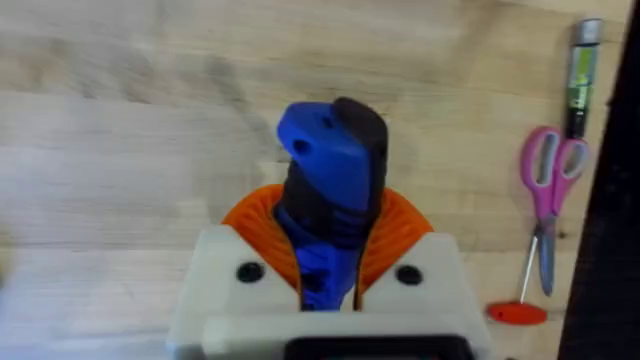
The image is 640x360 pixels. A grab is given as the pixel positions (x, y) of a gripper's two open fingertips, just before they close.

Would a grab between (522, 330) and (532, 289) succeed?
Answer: Yes

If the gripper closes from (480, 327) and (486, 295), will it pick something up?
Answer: No

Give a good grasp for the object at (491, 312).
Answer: [[510, 326], [518, 292]]

